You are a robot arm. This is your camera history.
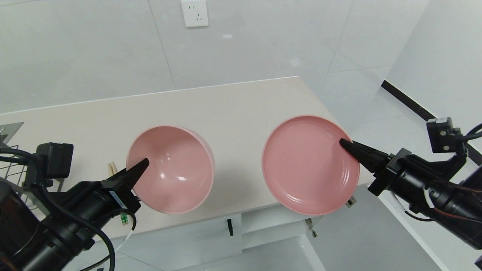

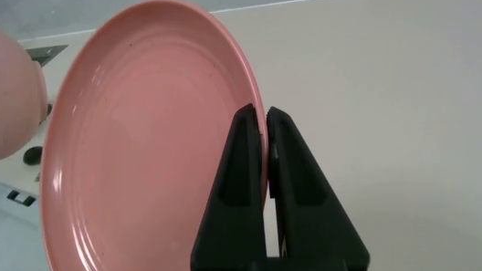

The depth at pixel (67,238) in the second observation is 7 inches.
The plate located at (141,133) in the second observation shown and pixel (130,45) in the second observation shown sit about 2 inches from each other.
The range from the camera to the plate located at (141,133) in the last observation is 7 inches.
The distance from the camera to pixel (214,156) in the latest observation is 6 inches.
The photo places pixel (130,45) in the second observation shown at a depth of 7 inches.
